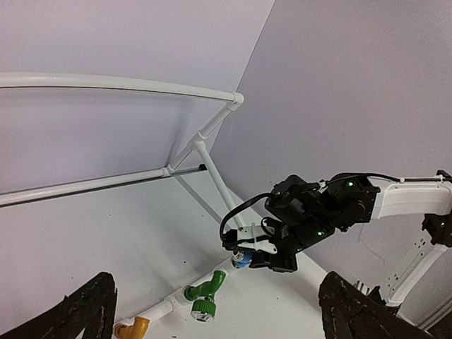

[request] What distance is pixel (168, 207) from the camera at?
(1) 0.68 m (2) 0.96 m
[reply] (1)
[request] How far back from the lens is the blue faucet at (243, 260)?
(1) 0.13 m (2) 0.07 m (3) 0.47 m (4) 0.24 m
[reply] (3)
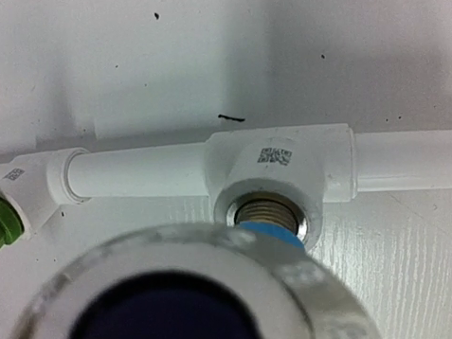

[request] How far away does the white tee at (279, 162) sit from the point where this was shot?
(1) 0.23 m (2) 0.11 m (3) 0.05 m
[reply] (2)
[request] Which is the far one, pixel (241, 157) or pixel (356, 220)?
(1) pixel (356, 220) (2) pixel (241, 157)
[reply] (1)
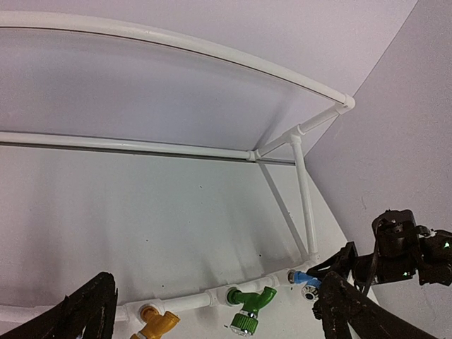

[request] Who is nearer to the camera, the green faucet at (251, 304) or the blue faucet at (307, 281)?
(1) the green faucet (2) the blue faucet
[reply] (1)
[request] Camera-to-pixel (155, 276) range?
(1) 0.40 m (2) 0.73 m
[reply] (1)
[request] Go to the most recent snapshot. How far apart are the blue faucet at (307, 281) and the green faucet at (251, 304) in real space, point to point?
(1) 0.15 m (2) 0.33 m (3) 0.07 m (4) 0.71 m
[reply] (1)
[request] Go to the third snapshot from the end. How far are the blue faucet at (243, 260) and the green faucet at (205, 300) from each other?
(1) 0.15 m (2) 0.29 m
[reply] (1)
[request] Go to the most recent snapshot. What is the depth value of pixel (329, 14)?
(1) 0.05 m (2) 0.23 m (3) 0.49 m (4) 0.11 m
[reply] (3)
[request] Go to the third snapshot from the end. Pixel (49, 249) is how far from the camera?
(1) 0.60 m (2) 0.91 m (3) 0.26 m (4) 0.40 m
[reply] (4)
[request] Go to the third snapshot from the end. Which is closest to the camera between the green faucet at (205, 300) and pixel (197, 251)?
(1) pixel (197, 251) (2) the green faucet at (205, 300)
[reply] (2)
